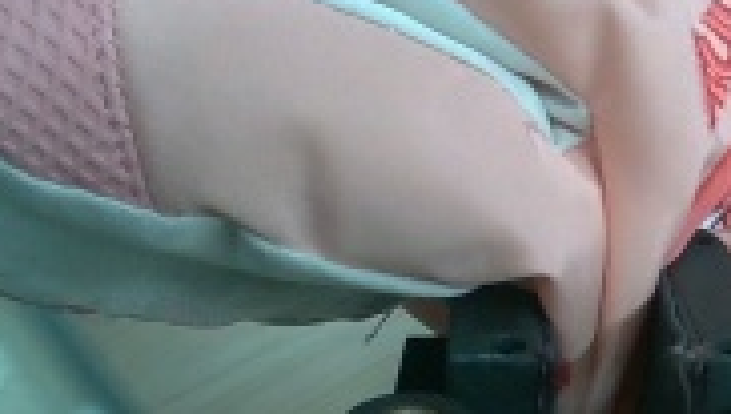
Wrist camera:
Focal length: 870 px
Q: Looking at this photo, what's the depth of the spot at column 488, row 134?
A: 8.1 centimetres.
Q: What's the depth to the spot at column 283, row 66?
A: 7.8 centimetres.
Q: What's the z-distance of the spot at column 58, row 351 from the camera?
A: 28.9 centimetres.
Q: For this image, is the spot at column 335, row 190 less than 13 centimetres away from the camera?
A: Yes.
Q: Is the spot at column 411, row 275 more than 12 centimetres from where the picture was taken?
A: No.
